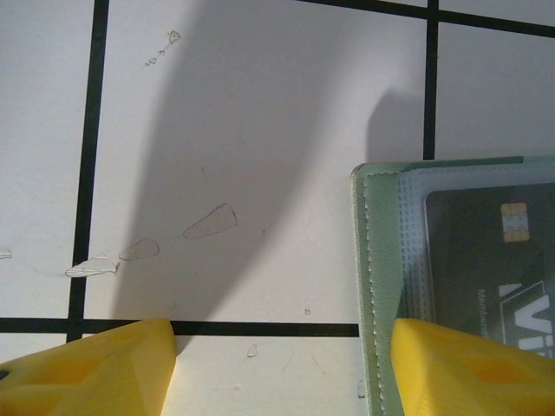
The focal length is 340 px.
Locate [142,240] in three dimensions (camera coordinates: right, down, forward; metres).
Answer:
(-0.037, 0.008, 0.094)

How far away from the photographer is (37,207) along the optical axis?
9.1 cm

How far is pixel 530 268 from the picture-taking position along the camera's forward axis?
98 mm

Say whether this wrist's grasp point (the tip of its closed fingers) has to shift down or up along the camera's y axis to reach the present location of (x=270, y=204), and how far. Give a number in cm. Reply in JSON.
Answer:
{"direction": "up", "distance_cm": 3.6}

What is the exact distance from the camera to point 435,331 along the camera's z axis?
3.23 inches

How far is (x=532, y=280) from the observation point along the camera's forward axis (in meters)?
0.098

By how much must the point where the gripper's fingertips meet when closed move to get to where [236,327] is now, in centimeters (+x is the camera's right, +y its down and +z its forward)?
(-1.3, -0.1, 0.3)

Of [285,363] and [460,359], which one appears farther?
[285,363]

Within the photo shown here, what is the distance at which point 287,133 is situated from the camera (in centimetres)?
10.1

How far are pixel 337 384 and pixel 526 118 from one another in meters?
0.105

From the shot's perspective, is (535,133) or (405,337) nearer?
(405,337)

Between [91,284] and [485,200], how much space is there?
11.2cm

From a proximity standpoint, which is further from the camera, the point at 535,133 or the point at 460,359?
the point at 535,133

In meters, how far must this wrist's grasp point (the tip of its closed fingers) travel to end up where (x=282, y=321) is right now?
0.005

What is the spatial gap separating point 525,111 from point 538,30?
0.028 meters

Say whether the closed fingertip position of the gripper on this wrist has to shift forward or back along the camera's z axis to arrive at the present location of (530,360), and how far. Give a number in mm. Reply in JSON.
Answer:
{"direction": "back", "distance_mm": 25}

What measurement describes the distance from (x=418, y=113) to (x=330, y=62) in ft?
0.104

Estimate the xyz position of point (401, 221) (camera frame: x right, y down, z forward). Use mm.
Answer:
(35, 3, 96)

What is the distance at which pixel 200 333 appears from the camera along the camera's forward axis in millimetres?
95

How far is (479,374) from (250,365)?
57 mm

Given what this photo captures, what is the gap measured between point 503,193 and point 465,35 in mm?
54

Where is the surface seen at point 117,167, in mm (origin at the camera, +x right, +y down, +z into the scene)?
(-44, -12, 94)

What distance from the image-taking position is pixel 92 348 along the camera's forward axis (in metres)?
0.073

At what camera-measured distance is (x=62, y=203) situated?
0.092 meters

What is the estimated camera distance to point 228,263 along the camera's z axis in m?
0.097
